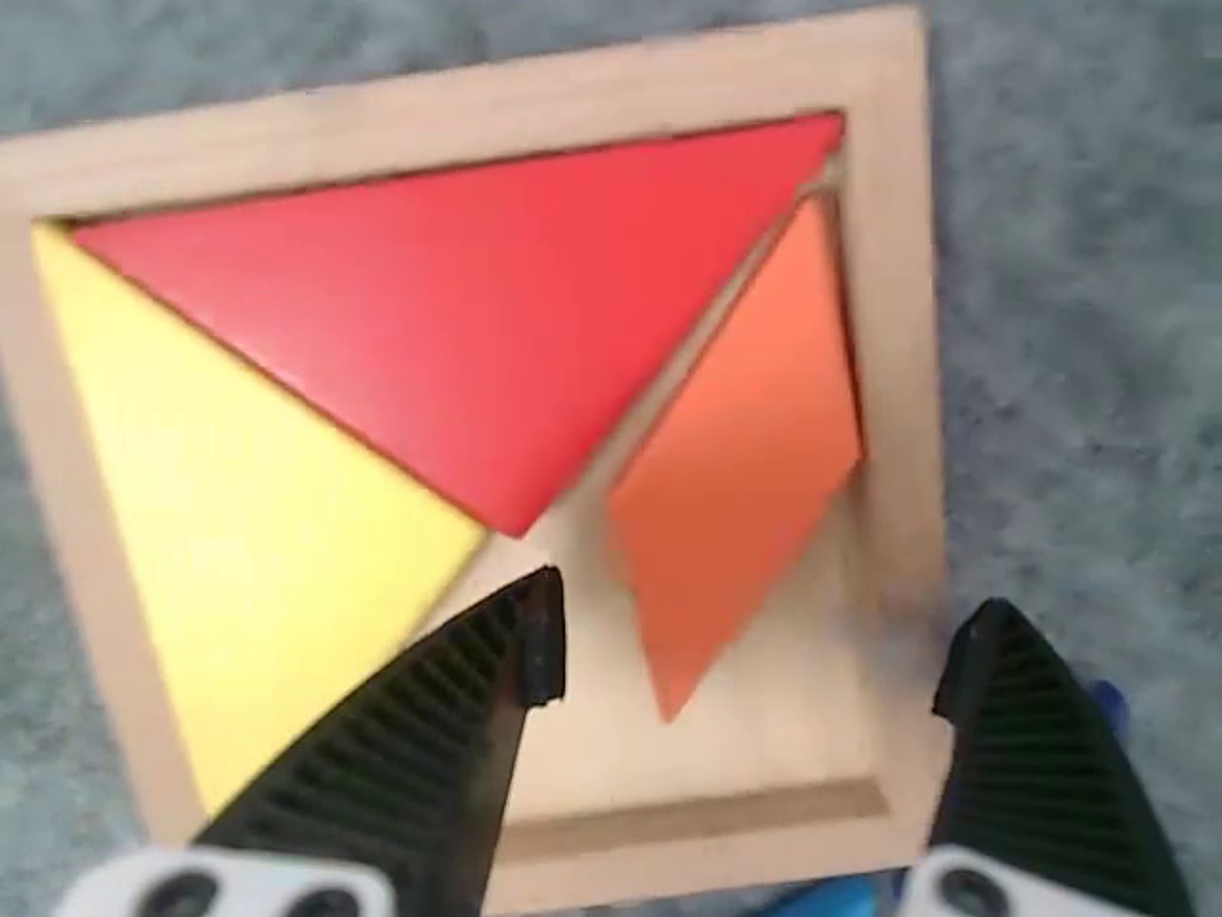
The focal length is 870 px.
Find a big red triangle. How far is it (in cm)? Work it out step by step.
Location: (478, 316)
Edges: (456, 171), (509, 532)
Size in pixels = sqrt((509 - 456)^2 + (532 - 171)^2) = 365 px
Physical size: about 5.0 cm
Depth = focal length * physical size / size in pixels = 870 * 5.0 / 365 = 11.9 cm
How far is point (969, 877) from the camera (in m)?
0.072
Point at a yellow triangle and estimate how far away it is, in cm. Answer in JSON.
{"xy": [291, 554], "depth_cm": 12.7}
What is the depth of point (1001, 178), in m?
0.116
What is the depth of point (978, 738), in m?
0.092
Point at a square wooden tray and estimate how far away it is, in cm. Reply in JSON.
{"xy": [799, 768], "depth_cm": 14.0}
